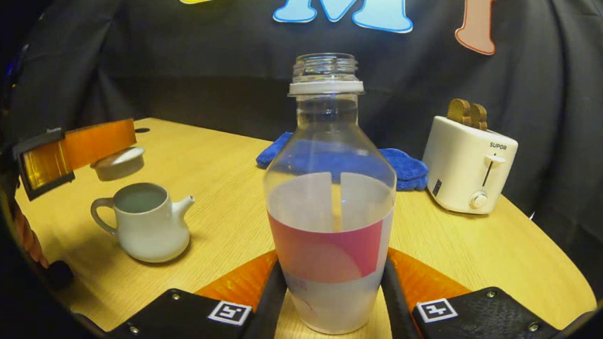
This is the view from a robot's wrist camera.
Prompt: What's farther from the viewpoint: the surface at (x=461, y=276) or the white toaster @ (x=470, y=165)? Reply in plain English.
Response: That would be the white toaster @ (x=470, y=165).

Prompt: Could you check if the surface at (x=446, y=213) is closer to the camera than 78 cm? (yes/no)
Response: yes

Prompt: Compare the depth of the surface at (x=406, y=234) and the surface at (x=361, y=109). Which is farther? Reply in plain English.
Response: That's the surface at (x=361, y=109).

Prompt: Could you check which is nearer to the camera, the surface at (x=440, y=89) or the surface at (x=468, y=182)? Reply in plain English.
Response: Should be the surface at (x=468, y=182).

